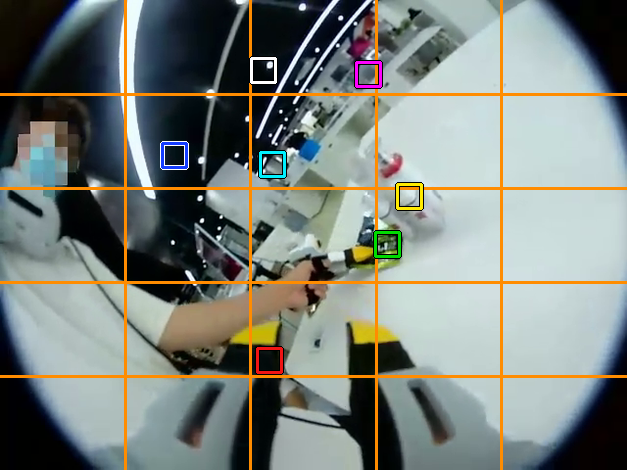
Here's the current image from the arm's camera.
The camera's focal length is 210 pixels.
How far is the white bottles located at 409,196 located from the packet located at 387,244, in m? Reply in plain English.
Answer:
approx 0.14 m
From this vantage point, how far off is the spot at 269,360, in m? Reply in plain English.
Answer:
It's about 0.07 m away.
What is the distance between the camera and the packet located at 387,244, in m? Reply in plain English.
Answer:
It's roughly 0.38 m from the lens.
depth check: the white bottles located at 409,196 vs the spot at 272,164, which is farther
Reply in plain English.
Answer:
The spot at 272,164, by depth.
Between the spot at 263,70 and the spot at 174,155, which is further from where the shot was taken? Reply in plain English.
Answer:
The spot at 263,70 is further away.
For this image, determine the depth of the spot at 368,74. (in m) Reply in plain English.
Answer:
2.93 m or so.
